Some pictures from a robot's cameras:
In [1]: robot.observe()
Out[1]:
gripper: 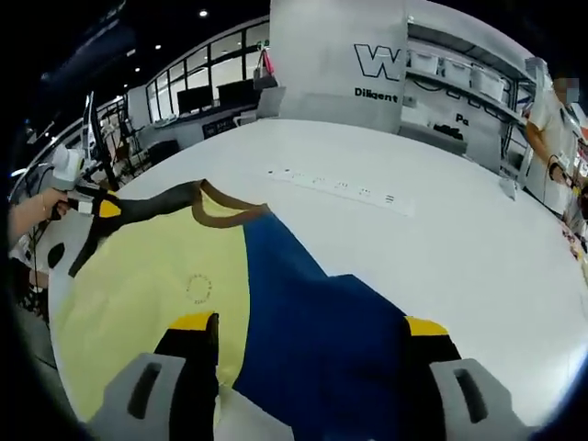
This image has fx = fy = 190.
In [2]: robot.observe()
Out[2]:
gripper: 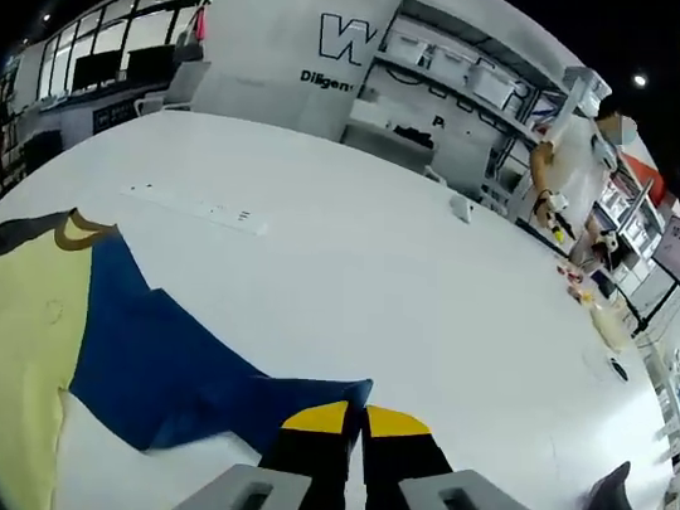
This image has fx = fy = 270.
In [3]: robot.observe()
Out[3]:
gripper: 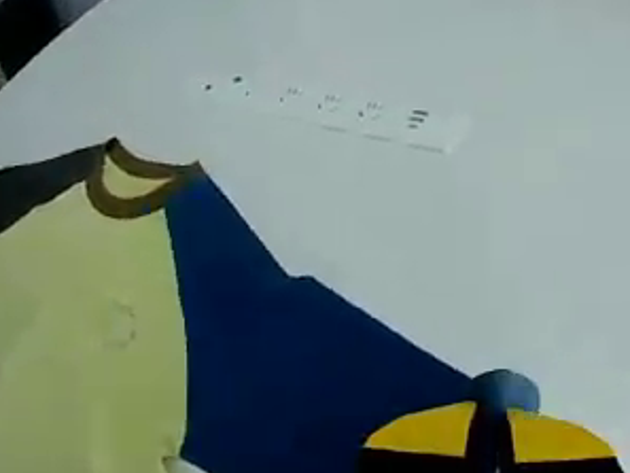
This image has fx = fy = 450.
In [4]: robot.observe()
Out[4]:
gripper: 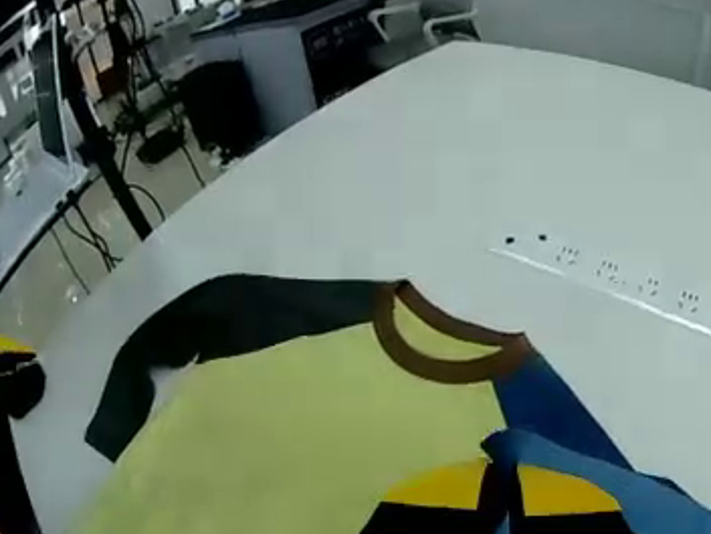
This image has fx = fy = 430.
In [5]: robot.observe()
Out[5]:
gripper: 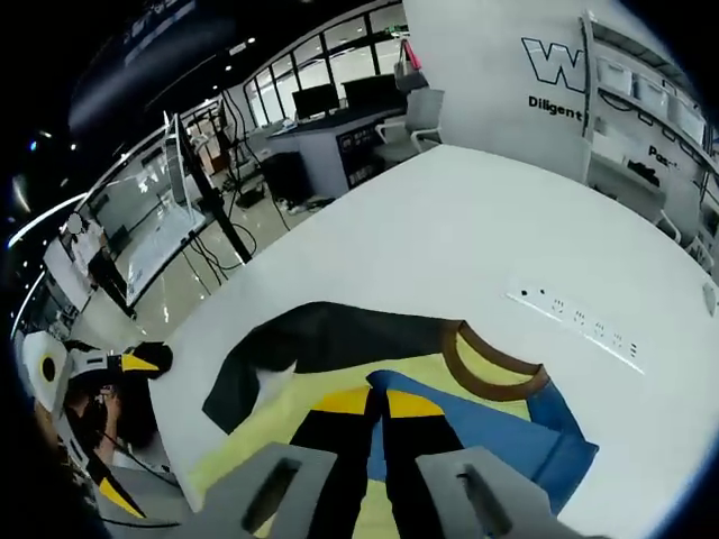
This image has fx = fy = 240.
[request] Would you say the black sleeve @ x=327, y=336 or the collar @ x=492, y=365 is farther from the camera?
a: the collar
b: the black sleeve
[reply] b
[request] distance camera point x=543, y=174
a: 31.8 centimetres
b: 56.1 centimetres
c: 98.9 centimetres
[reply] b
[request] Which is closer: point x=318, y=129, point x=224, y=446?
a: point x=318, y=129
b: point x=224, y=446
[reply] b
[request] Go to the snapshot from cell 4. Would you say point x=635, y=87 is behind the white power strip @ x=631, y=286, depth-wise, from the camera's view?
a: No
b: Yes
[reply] b
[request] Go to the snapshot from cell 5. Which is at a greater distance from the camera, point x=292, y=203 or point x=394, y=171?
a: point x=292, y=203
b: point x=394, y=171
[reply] a
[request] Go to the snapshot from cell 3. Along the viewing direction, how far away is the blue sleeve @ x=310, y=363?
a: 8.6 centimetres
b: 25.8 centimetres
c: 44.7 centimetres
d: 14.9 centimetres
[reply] b
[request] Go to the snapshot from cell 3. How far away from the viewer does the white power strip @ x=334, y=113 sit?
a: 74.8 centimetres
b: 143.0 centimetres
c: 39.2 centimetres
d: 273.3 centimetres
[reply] c
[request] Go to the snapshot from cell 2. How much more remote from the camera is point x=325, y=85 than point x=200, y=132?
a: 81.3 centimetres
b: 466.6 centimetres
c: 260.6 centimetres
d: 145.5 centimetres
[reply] d
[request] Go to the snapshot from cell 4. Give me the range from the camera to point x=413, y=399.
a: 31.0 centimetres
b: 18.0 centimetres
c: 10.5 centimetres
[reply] a
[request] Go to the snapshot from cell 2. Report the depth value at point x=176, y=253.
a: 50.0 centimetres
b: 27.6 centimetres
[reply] b
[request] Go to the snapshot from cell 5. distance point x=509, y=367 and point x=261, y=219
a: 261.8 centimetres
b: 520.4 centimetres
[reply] a
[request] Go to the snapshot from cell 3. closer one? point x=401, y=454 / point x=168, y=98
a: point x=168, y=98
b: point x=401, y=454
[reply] b
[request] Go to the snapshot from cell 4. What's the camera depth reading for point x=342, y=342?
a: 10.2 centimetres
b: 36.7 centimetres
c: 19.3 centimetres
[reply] b
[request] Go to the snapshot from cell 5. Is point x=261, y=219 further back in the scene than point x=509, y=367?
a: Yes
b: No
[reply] a
